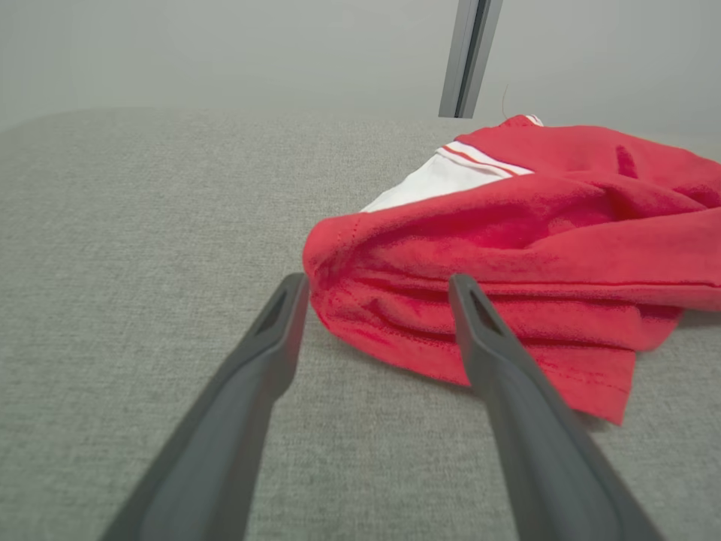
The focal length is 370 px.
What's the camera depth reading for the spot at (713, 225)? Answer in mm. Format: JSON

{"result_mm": 160}

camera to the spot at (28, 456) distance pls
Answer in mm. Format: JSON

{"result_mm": 129}

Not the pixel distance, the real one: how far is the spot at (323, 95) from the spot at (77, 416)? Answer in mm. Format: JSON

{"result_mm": 604}

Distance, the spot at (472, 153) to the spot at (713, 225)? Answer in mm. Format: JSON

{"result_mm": 135}

